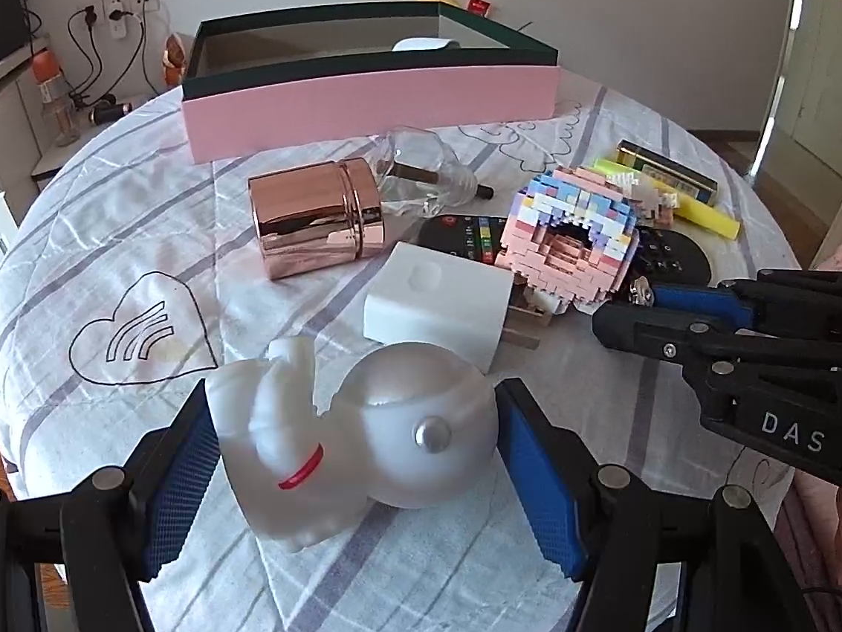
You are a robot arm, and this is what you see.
### When shrinking the frame from the left edge only, which survives the crop longest, the white block at <447, 301> or the rose-gold cylinder at <319, 217>?
the white block

### If a caption for this image read 'the brick model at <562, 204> is on the right, the rose-gold cylinder at <319, 217> is on the left', would the caption contain an error?
no

### The brick model lands on which side, right or left, if the image is flipped side-to-side?
left

